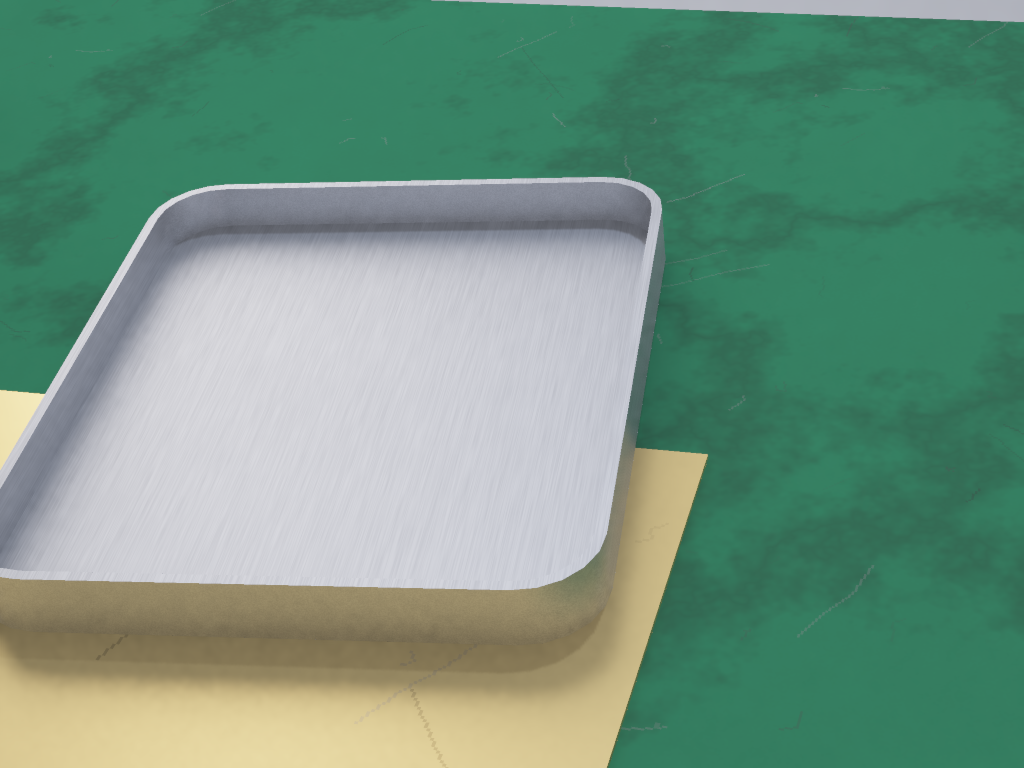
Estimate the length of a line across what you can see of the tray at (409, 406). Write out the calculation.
True size ≈ 12.9 cm
Endpoints: (44, 397), (640, 413)
Size in pixels = sqrt((640 - 44)^2 + (413 - 397)^2) = 596 px
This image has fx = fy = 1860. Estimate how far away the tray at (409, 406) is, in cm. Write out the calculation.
Depth = focal length * true size / size in pixels = 1860 * 12.9 / 596 = 40.3 cm
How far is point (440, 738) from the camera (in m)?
0.33
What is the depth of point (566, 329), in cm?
42.0
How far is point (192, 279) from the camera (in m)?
0.46
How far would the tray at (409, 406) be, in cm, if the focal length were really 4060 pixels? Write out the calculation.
Depth = focal length * true size / size in pixels = 4060 * 12.9 / 596 = 87.9 cm
